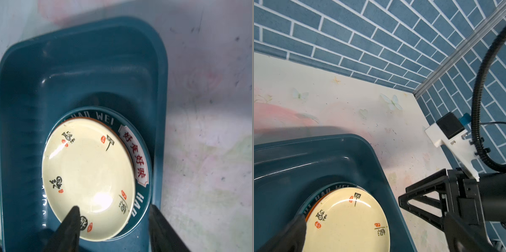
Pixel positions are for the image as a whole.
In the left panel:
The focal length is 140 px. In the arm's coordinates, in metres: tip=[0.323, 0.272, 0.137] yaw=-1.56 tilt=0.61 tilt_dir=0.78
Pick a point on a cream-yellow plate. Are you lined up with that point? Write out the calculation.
Cream-yellow plate: at (88, 174)
Spot straight below the gripper: (142, 171)
Gap right in the image ≈ -0.073 m
Gap up in the image ≈ -0.010 m
Image right, in the arm's axes = (cos(yaw), sin(yaw)) = (cos(-1.56), sin(-1.56)) = (0.011, -1.000)
Image up, in the arm's axes = (-sin(yaw), cos(yaw)) = (1.000, 0.011)
Move = gap right × image right + gap up × image up = -0.073 × (0.011, -1.000) + (-0.010) × (1.000, 0.011) = (-0.011, 0.073) m
Goal = tip + move = (0.323, 0.272) + (-0.011, 0.073) = (0.312, 0.345) m
Distance to move = √((-0.011)² + 0.073²) = 0.074 m
Lined up (within 0.02 m)? 0.074 ≥ 0.02, so no
